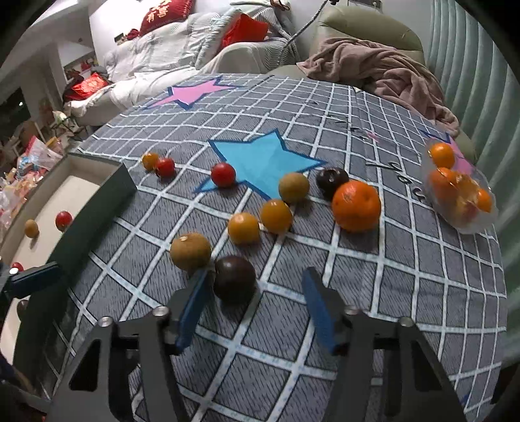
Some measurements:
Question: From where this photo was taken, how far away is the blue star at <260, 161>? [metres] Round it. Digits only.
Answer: 0.19

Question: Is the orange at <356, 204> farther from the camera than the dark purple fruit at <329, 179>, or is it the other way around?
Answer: dark purple fruit

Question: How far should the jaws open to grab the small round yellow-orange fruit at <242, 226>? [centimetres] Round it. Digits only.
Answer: 2

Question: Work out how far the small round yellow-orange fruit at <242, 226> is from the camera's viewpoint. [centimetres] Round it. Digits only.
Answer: 13

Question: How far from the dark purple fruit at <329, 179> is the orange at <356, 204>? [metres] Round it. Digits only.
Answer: 0.03

